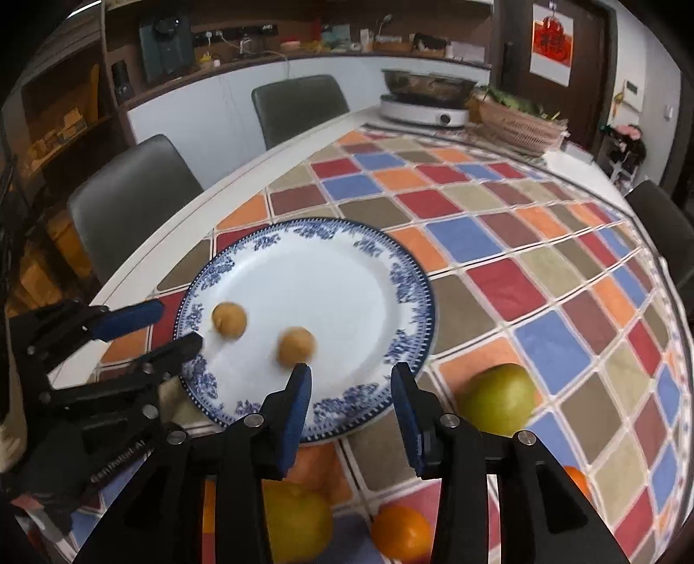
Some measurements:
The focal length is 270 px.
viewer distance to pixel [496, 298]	215 mm.
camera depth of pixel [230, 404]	156 mm.
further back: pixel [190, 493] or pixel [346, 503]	Pixel [346, 503].
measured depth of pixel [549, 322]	194 mm.
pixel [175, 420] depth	156 mm.
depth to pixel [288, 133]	669 mm.
